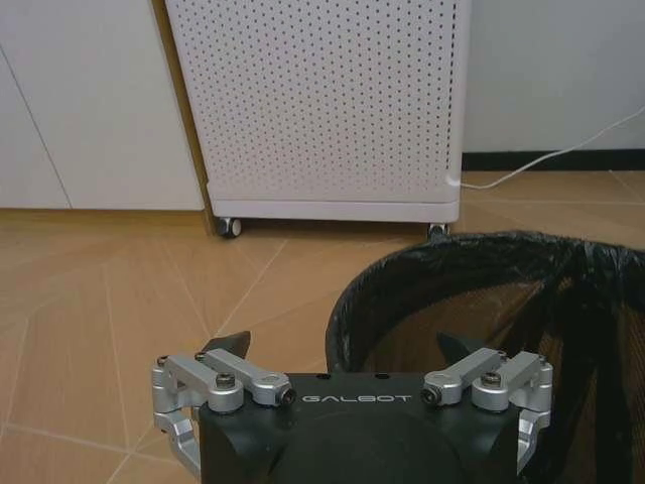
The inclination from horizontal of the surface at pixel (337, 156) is 90 degrees.
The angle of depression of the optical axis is 28 degrees.
